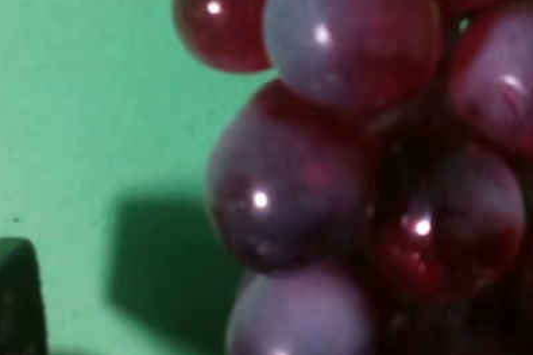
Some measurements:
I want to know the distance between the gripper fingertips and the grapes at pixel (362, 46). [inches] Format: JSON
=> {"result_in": 2.0}
